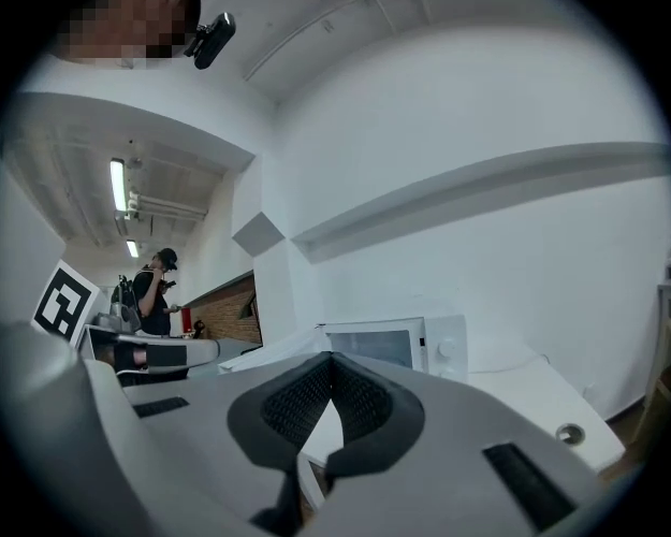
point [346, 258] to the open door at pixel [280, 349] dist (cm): 62.0
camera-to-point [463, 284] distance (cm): 57.4
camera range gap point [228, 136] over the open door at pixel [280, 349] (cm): 40.4
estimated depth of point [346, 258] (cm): 89.6
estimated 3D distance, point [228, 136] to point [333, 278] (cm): 115.8
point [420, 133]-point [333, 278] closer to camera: point [420, 133]
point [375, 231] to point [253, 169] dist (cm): 90.4
